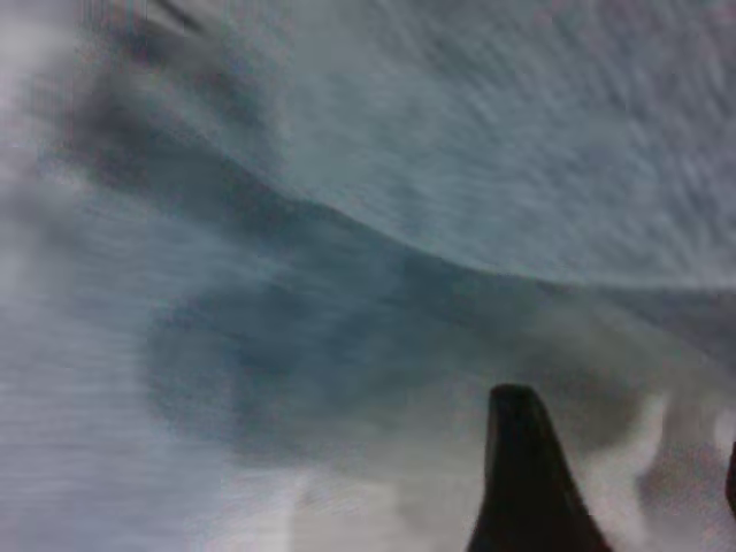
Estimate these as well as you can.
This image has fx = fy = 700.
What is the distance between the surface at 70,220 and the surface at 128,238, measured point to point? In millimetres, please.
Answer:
13
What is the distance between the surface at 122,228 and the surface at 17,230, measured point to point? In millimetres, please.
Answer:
23
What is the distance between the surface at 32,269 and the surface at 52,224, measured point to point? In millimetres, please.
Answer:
11
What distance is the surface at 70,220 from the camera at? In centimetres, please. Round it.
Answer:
17
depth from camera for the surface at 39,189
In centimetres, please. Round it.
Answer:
17
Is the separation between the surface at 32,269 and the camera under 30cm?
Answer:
yes
